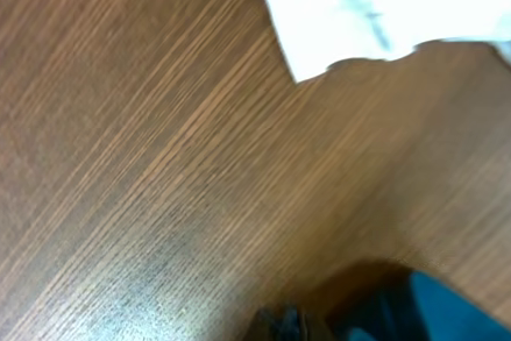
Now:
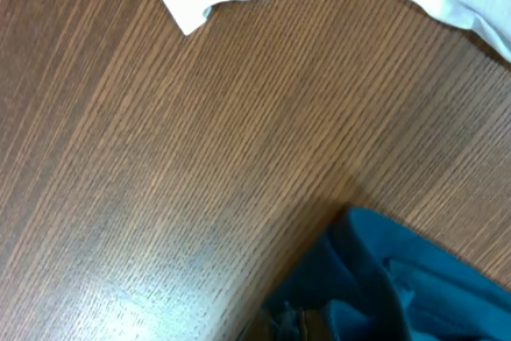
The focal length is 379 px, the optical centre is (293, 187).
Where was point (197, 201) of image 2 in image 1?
[272, 257]
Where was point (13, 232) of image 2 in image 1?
[58, 259]
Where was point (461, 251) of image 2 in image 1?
out of view
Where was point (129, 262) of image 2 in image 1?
[182, 311]
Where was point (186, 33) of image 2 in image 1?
[297, 80]
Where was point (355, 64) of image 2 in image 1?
[470, 140]
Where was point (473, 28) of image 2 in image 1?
out of view
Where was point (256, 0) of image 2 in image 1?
[379, 61]
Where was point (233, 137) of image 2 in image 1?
[325, 195]
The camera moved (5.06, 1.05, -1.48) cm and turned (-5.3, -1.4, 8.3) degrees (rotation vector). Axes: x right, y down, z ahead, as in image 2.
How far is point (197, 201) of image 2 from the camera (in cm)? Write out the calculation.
In image 1: (272, 257)
Lens distortion: small
Without the rotation = (272, 257) rotated by (5.3, 1.4, -8.3) degrees = (289, 223)
Disparity in x = 289 - 197 = 92 px
Pixels from centre = 289 - 293 = -4 px
Depth = (focal length * move right - pixels from centre * move ahead) / disparity = (379 * 5.06 - (-4) * (-1.48)) / 92 = (1917.74 - 5.92) / 92 = 1911.82 / 92 = 20.8 cm
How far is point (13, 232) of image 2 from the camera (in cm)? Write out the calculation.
In image 1: (58, 259)
Lens distortion: small
Without the rotation = (58, 259) rotated by (5.3, 1.4, -8.3) degrees = (84, 254)
Disparity in x = 84 - 13 = 71 px
Pixels from centre = 84 - 293 = -209 px
Depth = (focal length * move right - pixels from centre * move ahead) / disparity = (379 * 5.06 - (-209) * (-1.48)) / 71 = (1917.74 - 309.32) / 71 = 1608.42 / 71 = 22.7 cm
